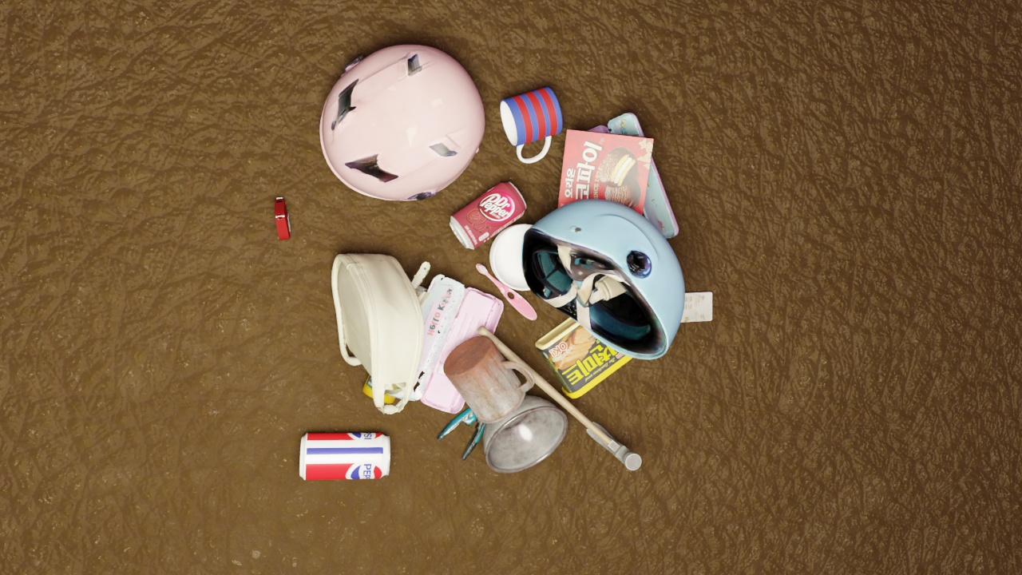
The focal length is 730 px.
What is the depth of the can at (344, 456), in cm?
113.1
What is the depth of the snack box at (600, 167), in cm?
115.5
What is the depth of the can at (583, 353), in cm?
120.6
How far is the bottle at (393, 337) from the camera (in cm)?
114.5
